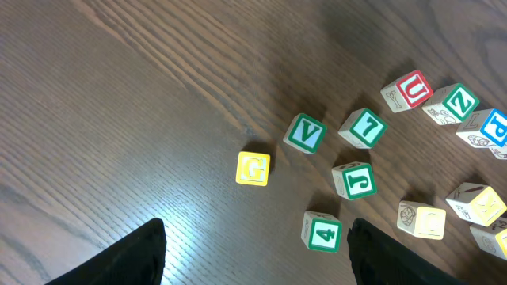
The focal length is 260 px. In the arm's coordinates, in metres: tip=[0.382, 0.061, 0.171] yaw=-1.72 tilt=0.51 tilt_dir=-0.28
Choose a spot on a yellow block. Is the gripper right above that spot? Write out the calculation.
Yellow block: pixel (430, 218)
Where the gripper would land: (241, 183)
Gap right in the image: about 0.185 m
Gap up in the image: about -0.031 m
Image right, in the arm's axes = (cos(yaw), sin(yaw)) = (cos(-1.72), sin(-1.72)) = (-0.149, -0.989)
Image up, in the arm's axes = (-sin(yaw), cos(yaw)) = (0.989, -0.149)
Move = gap right * image right + gap up * image up = 0.185 * (-0.149, -0.989) + (-0.031) * (0.989, -0.149) = (-0.058, -0.178) m
New position = tip + move = (0.382, 0.061) + (-0.058, -0.178) = (0.324, -0.117) m
Length of the move = sqrt((-0.058)^2 + (-0.178)^2) = 0.187 m
Lined up (within 0.02 m)? 0.187 >= 0.02, so no
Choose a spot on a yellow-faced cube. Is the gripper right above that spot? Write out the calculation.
Yellow-faced cube: pixel (252, 171)
Where the gripper would land: (241, 183)
Gap right in the image: about 0.009 m
Gap up in the image: about 0.014 m
Image right, in the arm's axes = (cos(yaw), sin(yaw)) = (cos(-1.72), sin(-1.72)) = (-0.149, -0.989)
Image up, in the arm's axes = (-sin(yaw), cos(yaw)) = (0.989, -0.149)
Move = gap right * image right + gap up * image up = 0.009 * (-0.149, -0.989) + 0.014 * (0.989, -0.149) = (0.013, -0.011) m
New position = tip + move = (0.382, 0.061) + (0.013, -0.011) = (0.395, 0.050) m
Length of the move = sqrt(0.013^2 + (-0.011)^2) = 0.017 m
Lined up (within 0.02 m)? 0.017 < 0.02, so yes
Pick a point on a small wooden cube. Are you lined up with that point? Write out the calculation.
Small wooden cube: pixel (321, 230)
Where the gripper would land: (241, 183)
Gap right in the image: about 0.075 m
Gap up in the image: about -0.042 m
Image right, in the arm's axes = (cos(yaw), sin(yaw)) = (cos(-1.72), sin(-1.72)) = (-0.149, -0.989)
Image up, in the arm's axes = (-sin(yaw), cos(yaw)) = (0.989, -0.149)
Move = gap right * image right + gap up * image up = 0.075 * (-0.149, -0.989) + (-0.042) * (0.989, -0.149) = (-0.053, -0.068) m
New position = tip + move = (0.382, 0.061) + (-0.053, -0.068) = (0.329, -0.007) m
Length of the move = sqrt((-0.053)^2 + (-0.068)^2) = 0.086 m
Lined up (within 0.02 m)? 0.086 >= 0.02, so no
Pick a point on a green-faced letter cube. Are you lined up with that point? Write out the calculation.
Green-faced letter cube: pixel (352, 174)
Where the gripper would land: (241, 183)
Gap right in the image: about 0.106 m
Gap up in the image: about 0.012 m
Image right, in the arm's axes = (cos(yaw), sin(yaw)) = (cos(-1.72), sin(-1.72)) = (-0.149, -0.989)
Image up, in the arm's axes = (-sin(yaw), cos(yaw)) = (0.989, -0.149)
Move = gap right * image right + gap up * image up = 0.106 * (-0.149, -0.989) + 0.012 * (0.989, -0.149) = (-0.004, -0.107) m
New position = tip + move = (0.382, 0.061) + (-0.004, -0.107) = (0.378, -0.046) m
Length of the move = sqrt((-0.004)^2 + (-0.107)^2) = 0.107 m
Lined up (within 0.02 m)? 0.107 >= 0.02, so no
